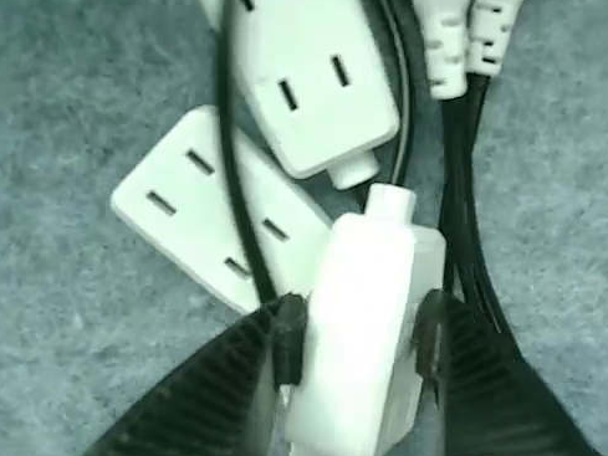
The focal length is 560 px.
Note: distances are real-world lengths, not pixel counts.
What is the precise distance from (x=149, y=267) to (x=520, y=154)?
9.9cm

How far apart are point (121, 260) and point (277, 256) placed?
0.042 metres

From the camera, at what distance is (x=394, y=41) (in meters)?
0.131

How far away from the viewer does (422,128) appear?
5.40 inches

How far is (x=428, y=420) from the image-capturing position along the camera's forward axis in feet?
0.493

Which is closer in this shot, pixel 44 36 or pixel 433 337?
pixel 433 337

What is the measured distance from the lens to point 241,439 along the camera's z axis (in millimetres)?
86

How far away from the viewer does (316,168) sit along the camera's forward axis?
128 mm

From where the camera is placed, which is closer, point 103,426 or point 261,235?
point 261,235

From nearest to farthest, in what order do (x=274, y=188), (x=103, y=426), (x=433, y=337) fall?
1. (x=433, y=337)
2. (x=274, y=188)
3. (x=103, y=426)

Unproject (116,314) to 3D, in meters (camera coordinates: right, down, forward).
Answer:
(-0.048, 0.022, 0.150)

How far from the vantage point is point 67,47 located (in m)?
0.139

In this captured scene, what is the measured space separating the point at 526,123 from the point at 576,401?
0.076 meters

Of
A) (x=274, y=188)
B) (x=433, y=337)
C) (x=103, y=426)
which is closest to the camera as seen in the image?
(x=433, y=337)

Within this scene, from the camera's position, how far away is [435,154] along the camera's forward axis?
0.138m

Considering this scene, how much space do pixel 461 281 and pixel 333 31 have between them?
0.068 metres

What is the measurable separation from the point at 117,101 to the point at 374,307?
8.0cm

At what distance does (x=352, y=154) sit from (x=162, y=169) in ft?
0.146

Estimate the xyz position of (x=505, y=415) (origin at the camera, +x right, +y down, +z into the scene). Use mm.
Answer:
(31, 29, 87)

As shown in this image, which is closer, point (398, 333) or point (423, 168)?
point (398, 333)

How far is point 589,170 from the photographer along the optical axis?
13.7 centimetres

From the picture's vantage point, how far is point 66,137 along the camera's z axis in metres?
0.143

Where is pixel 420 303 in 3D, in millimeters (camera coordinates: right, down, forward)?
(25, 17, 121)
